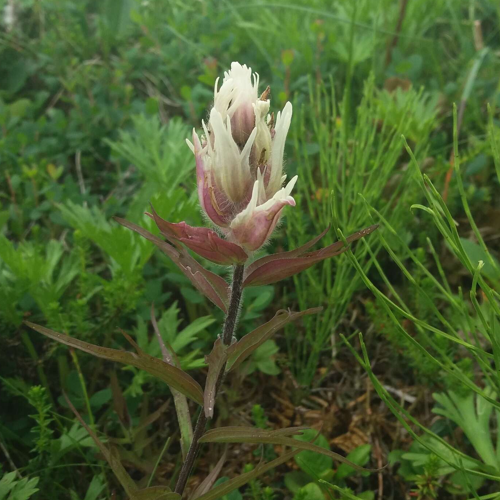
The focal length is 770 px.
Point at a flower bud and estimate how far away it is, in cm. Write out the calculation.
Location: (243, 161)
Edge pixels: (238, 62), (246, 250)
Apparent size = sqrt((246 - 238)^2 + (250 - 62)^2) = 188 px
Actual size: about 4.8 cm
Distance from the camera = focal length * actual size / apparent size = 770 * 4.8 / 188 = 19.7 cm
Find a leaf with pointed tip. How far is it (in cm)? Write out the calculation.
Location: (131, 359)
Edge pixels: (25, 322), (201, 388)
Apparent size = sqrt((201 - 25)^2 + (388 - 322)^2) = 188 px
Actual size: about 4.9 cm
Distance from the camera = focal length * actual size / apparent size = 770 * 4.9 / 188 = 20.1 cm
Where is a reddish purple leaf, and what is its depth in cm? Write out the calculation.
Location: (295, 259)
Edge pixels: (243, 280), (378, 226)
Apparent size = sqrt((378 - 243)^2 + (280 - 226)^2) = 145 px
Actual size: about 3.8 cm
Distance from the camera = focal length * actual size / apparent size = 770 * 3.8 / 145 = 20.2 cm
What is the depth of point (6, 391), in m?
0.29
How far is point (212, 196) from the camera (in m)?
0.20
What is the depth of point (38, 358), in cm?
29.4
